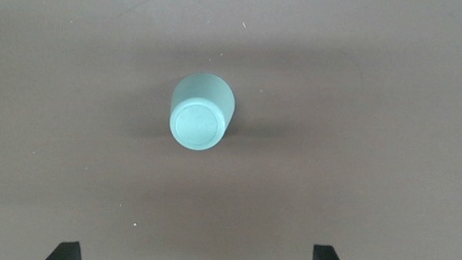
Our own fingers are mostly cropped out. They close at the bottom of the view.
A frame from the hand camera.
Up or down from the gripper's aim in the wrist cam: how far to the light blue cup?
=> Up by 3.9 cm.
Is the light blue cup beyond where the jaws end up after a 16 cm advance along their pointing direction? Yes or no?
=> Yes.
